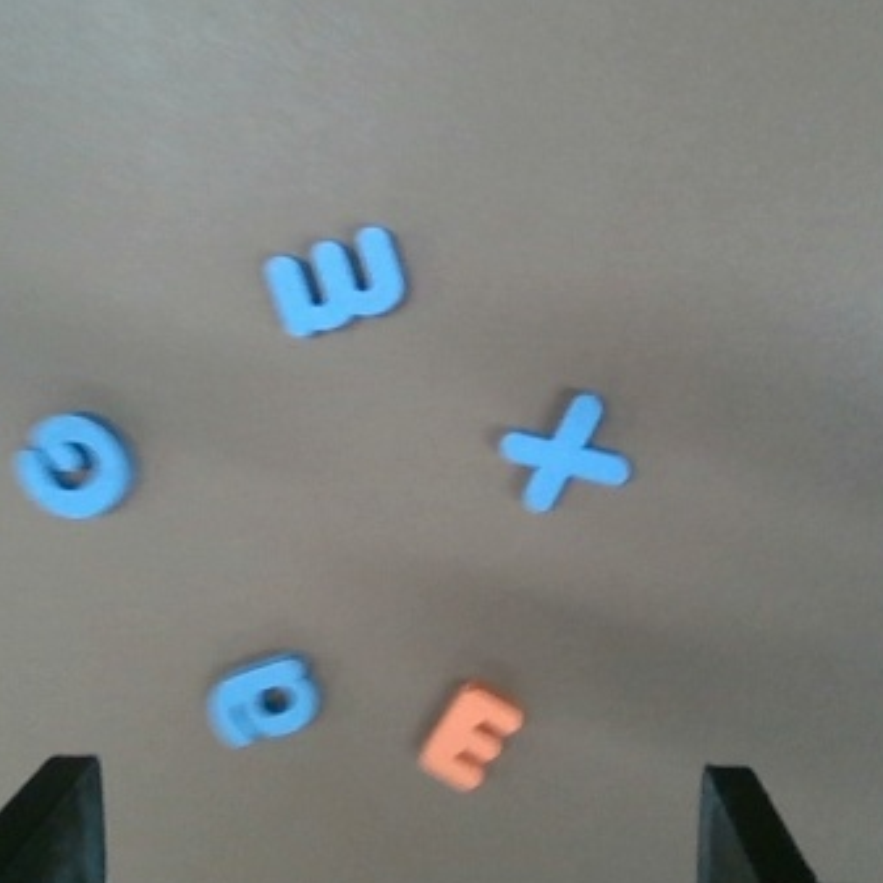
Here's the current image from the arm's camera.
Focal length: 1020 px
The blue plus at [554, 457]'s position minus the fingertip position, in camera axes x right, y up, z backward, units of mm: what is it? (36, 54, -139)
